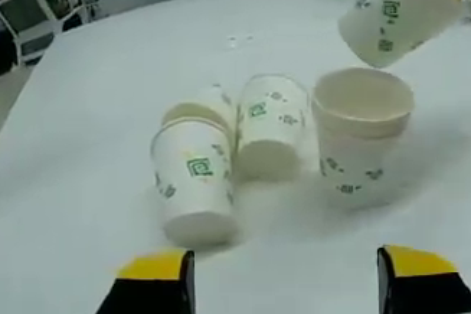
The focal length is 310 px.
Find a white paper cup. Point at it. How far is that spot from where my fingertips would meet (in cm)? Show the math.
Where the fingertips would meet: at (276, 231), depth ~ 12.4 cm
White paper cup: at (363, 107), depth ~ 21.7 cm
Forward = object depth - fingertip depth = 21.7 - 12.4 = 9.3 cm
Right of the fingertips ~ 6.1 cm
Down from the fingertips ~ -5.5 cm
Total distance = sqrt(forward**2 + right**2 + down**2) = sqrt(9.3**2 + 6.1**2 + (-5.5)**2) = 12.4 cm
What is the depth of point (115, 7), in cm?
93.8
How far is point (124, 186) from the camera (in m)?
0.275
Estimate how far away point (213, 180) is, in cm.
21.1
